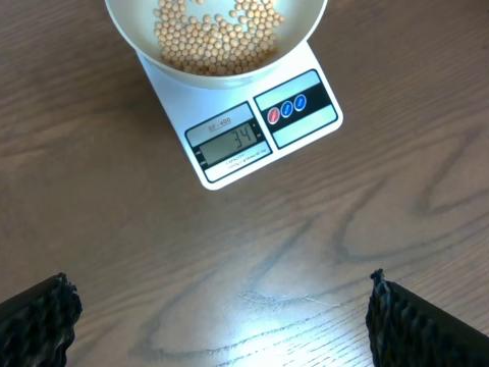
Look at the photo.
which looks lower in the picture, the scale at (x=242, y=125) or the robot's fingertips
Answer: In the picture, the robot's fingertips appear lower than the scale at (x=242, y=125).
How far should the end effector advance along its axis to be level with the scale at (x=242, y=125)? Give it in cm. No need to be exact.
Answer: Around 23 cm forward.
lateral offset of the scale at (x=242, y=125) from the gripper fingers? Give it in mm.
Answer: My estimate is 15 mm right.
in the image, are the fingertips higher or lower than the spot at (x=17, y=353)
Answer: The fingertips are higher in the image.
